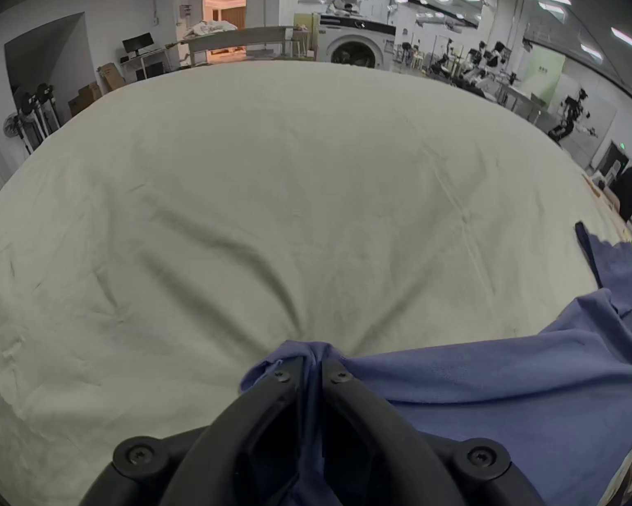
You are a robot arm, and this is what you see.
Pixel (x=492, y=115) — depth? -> 494 millimeters
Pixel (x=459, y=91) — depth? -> 626 millimeters
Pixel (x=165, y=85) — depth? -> 435 millimeters
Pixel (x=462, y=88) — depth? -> 3439 millimeters
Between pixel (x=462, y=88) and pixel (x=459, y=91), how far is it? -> 4745 millimeters
